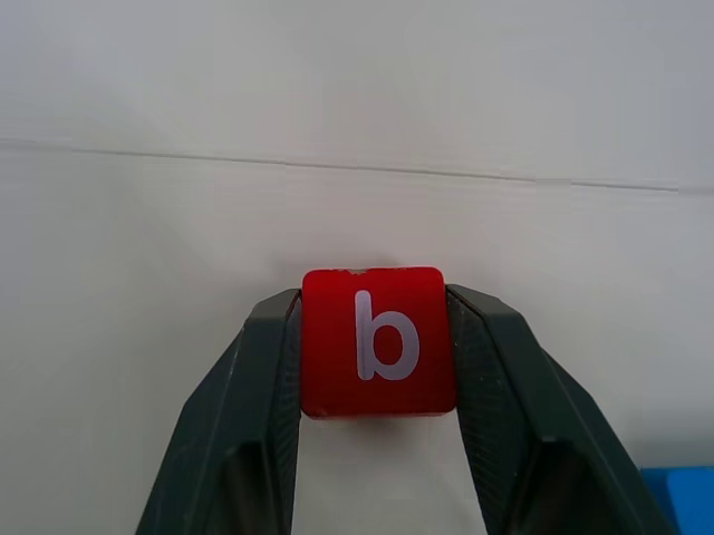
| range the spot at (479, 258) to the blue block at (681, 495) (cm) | 6.6 |
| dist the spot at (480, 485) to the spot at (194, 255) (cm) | 8.4 |
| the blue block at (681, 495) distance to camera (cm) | 8.7 |
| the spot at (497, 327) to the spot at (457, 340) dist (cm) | 1.5 |
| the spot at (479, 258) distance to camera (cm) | 11.9 |
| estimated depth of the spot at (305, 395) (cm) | 8.7 |
